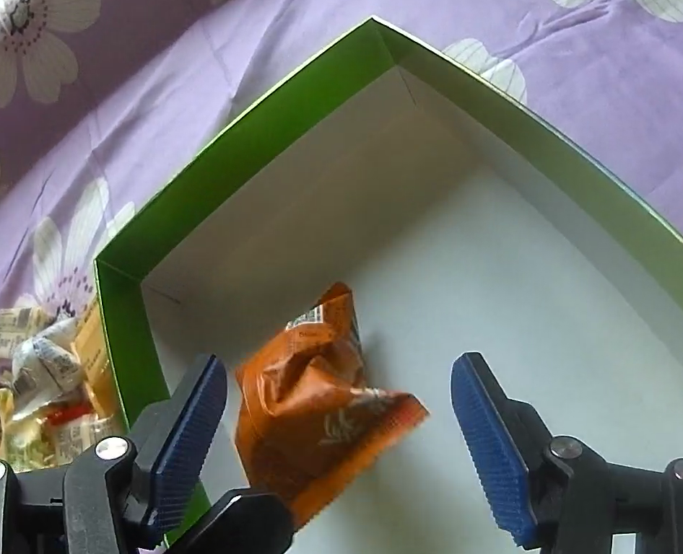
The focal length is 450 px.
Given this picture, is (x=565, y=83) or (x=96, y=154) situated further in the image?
(x=96, y=154)

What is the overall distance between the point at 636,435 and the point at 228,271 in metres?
0.234

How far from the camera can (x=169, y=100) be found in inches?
14.79

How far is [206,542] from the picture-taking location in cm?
7.3

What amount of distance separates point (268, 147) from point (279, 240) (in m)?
0.057

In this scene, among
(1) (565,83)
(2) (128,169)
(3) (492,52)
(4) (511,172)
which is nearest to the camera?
(4) (511,172)

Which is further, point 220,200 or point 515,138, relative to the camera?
point 220,200

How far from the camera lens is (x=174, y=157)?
33.4cm

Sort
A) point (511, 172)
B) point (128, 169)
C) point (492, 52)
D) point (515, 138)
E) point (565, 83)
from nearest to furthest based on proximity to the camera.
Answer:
point (515, 138)
point (511, 172)
point (565, 83)
point (492, 52)
point (128, 169)

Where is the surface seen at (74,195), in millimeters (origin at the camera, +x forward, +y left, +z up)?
(381, 266, 77)

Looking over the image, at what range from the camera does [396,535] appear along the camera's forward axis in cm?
17.1

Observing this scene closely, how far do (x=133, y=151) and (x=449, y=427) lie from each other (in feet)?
1.160

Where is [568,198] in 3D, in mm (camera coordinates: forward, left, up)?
(156, -89, 30)

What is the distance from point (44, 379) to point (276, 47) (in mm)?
309

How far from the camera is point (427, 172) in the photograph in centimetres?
23.1

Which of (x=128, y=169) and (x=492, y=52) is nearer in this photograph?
(x=492, y=52)

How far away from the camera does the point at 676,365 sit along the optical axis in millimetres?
143

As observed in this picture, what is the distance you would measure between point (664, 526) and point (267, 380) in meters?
0.137

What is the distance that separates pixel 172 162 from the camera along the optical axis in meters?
0.333

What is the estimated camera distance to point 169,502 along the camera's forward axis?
7.4 centimetres

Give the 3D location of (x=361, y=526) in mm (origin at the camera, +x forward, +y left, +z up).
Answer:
(179, -9, -113)

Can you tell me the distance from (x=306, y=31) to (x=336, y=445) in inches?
12.25

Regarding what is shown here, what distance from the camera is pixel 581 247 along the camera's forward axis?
17.5cm
